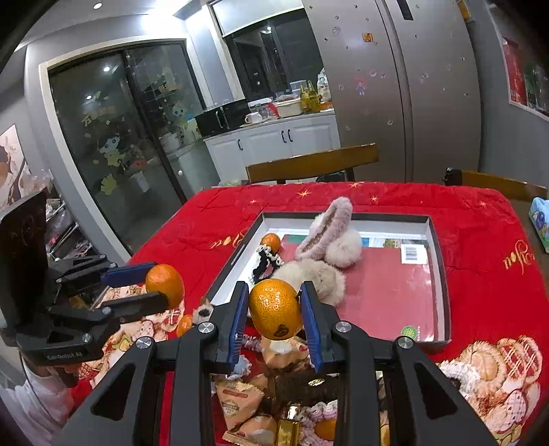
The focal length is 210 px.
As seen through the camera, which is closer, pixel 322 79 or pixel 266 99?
pixel 322 79

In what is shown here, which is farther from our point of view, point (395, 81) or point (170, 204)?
point (170, 204)

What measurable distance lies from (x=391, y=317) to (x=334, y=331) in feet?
0.623

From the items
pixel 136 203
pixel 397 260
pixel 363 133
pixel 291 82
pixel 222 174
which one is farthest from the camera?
pixel 222 174

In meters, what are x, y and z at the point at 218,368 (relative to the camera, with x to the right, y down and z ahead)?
(-0.020, 0.048, 0.062)

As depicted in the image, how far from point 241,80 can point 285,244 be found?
7.079 ft

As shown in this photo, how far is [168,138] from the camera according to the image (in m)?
1.648

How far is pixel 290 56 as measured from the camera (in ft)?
4.708

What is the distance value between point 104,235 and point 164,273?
146.8cm

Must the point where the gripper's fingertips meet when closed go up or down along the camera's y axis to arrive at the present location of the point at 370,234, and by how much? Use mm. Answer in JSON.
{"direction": "up", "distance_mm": 34}

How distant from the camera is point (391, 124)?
89.2 cm

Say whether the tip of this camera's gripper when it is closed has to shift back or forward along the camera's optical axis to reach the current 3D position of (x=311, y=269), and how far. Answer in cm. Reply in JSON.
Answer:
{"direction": "forward", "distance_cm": 10.0}

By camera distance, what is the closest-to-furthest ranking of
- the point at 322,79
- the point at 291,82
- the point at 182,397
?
the point at 182,397 → the point at 322,79 → the point at 291,82

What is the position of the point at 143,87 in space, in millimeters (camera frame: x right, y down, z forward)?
(-1145, -1280, 1257)

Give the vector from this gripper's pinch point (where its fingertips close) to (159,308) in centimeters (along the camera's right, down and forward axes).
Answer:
(-8.6, 1.9, 0.4)

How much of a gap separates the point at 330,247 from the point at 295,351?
0.153 m

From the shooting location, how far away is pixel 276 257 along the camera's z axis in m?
0.307

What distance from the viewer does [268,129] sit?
1609 mm

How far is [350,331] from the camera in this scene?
0.233 ft

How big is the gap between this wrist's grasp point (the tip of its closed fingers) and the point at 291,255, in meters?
0.214

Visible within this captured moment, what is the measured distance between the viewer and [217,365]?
61mm

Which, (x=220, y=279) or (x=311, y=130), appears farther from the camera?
(x=311, y=130)

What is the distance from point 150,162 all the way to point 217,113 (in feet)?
2.383

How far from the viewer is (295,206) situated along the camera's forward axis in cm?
46.6

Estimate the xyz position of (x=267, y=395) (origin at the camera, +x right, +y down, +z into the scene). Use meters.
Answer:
(-0.006, 0.149, 0.152)

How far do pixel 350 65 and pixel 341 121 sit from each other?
0.337m

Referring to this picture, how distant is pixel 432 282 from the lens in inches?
8.61
